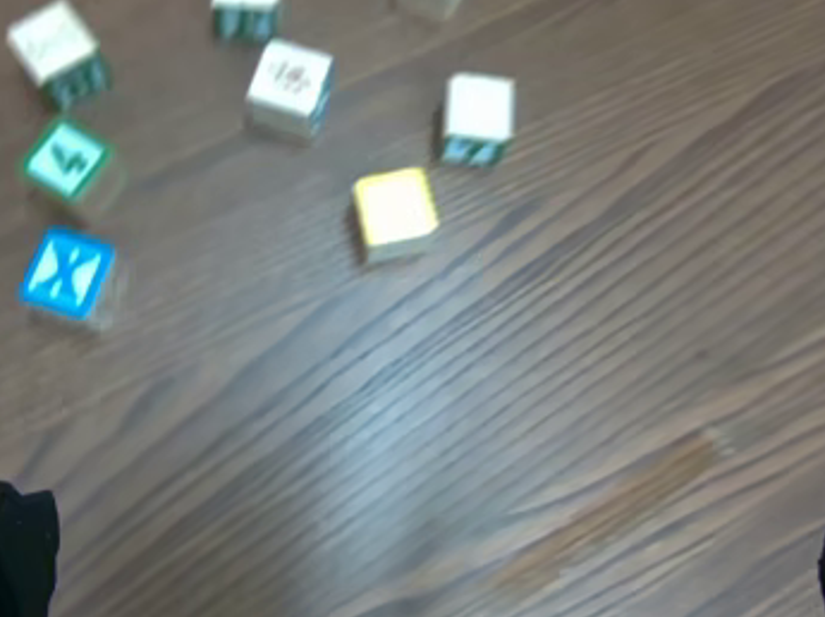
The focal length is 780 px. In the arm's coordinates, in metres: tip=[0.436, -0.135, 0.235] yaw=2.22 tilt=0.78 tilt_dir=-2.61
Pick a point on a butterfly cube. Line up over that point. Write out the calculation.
Butterfly cube: at (53, 41)
Going straight down, the gripper lands at: (337, 516)
Error right in the picture ≈ -0.136 m
Error up in the picture ≈ 0.200 m
Picture right, in the arm's axes = (cos(yaw), sin(yaw)) = (cos(2.22), sin(2.22)) = (-0.605, 0.797)
Picture up, in the arm's axes = (-sin(yaw), cos(yaw)) = (-0.797, -0.605)
Move = error right × picture right + error up × picture up = -0.136 × (-0.605, 0.797) + 0.200 × (-0.797, -0.605) = (-0.077, -0.229) m
Goal = tip + move = (0.436, -0.135) + (-0.077, -0.229) = (0.359, -0.364) m
Length of the move = √((-0.077)² + (-0.229)²) = 0.242 m
Lined up already (within 0.02 m)? 0.242 ≥ 0.02, so no
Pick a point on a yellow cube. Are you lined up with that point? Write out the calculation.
Yellow cube: at (393, 194)
Going straight down, the gripper lands at: (337, 516)
Error right in the picture ≈ 0.018 m
Error up in the picture ≈ 0.134 m
Picture right, in the arm's axes = (cos(yaw), sin(yaw)) = (cos(2.22), sin(2.22)) = (-0.605, 0.797)
Picture up, in the arm's axes = (-sin(yaw), cos(yaw)) = (-0.797, -0.605)
Move = error right × picture right + error up × picture up = 0.018 × (-0.605, 0.797) + 0.134 × (-0.797, -0.605) = (-0.118, -0.067) m
Goal = tip + move = (0.436, -0.135) + (-0.118, -0.067) = (0.318, -0.202) m
Length of the move = √((-0.118)² + (-0.067)²) = 0.136 m
Lined up (within 0.02 m)? 0.136 ≥ 0.02, so no
